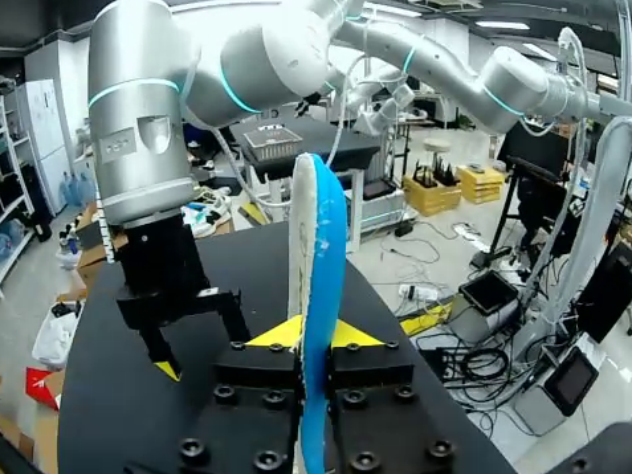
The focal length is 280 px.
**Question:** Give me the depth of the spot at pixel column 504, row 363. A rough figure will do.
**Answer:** It's about 93 cm away.

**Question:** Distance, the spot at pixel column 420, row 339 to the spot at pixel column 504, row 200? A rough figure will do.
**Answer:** My estimate is 218 cm.

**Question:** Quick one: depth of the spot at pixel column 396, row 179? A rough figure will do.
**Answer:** 244 cm from the camera.

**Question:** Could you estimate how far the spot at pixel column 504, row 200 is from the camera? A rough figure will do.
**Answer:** 249 cm, roughly.

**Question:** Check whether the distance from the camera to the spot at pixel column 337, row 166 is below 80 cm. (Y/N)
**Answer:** N.

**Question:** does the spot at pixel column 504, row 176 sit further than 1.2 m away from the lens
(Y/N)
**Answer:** Y.

